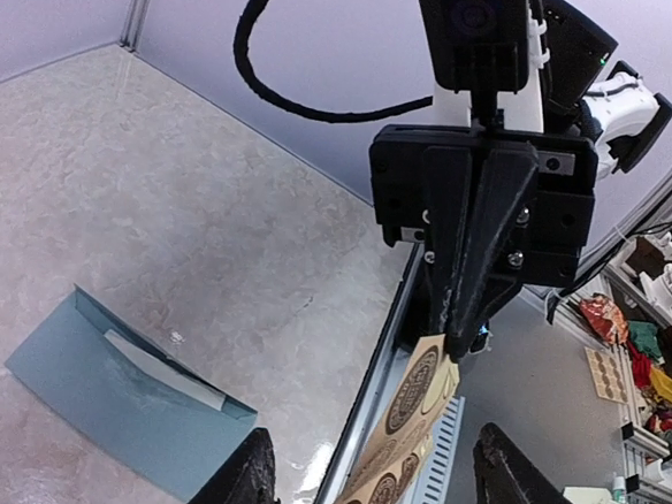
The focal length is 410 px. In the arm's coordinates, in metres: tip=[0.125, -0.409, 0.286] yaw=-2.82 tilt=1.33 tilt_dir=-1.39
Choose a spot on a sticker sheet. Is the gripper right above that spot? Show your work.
Sticker sheet: pixel (414, 410)
Spot straight below the gripper: (366, 449)
Offset right in the image: about 0.011 m
Offset up in the image: about 0.011 m
Image right, in the arm's axes = (cos(yaw), sin(yaw)) = (cos(-2.82), sin(-2.82)) = (-0.949, -0.316)
Image up, in the arm's axes = (-sin(yaw), cos(yaw)) = (0.316, -0.949)
Move = offset right * image right + offset up * image up = 0.011 * (-0.949, -0.316) + 0.011 * (0.316, -0.949) = (-0.007, -0.014) m
Target = tip + move = (0.125, -0.409) + (-0.007, -0.014) = (0.118, -0.423) m
Distance to move = sqrt((-0.007)^2 + (-0.014)^2) = 0.016 m
Lined up (within 0.02 m)? 0.016 < 0.02, so yes
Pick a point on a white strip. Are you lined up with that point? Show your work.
White strip: pixel (160, 369)
Spot straight below the gripper: (366, 449)
Offset right in the image: about -0.072 m
Offset up in the image: about 0.131 m
Image right, in the arm's axes = (cos(yaw), sin(yaw)) = (cos(-2.82), sin(-2.82)) = (-0.949, -0.316)
Image up, in the arm's axes = (-sin(yaw), cos(yaw)) = (0.316, -0.949)
Move = offset right * image right + offset up * image up = -0.072 * (-0.949, -0.316) + 0.131 * (0.316, -0.949) = (0.110, -0.102) m
Target = tip + move = (0.125, -0.409) + (0.110, -0.102) = (0.235, -0.511) m
Distance to move = sqrt(0.110^2 + (-0.102)^2) = 0.150 m
Lined up (within 0.02 m)? 0.150 >= 0.02, so no
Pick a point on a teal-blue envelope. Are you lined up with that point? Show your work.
Teal-blue envelope: pixel (115, 398)
Spot straight below the gripper: (366, 449)
Offset right in the image: about -0.104 m
Offset up in the image: about 0.090 m
Image right, in the arm's axes = (cos(yaw), sin(yaw)) = (cos(-2.82), sin(-2.82)) = (-0.949, -0.316)
Image up, in the arm's axes = (-sin(yaw), cos(yaw)) = (0.316, -0.949)
Move = offset right * image right + offset up * image up = -0.104 * (-0.949, -0.316) + 0.090 * (0.316, -0.949) = (0.127, -0.053) m
Target = tip + move = (0.125, -0.409) + (0.127, -0.053) = (0.252, -0.462) m
Distance to move = sqrt(0.127^2 + (-0.053)^2) = 0.138 m
Lined up (within 0.02 m)? 0.138 >= 0.02, so no
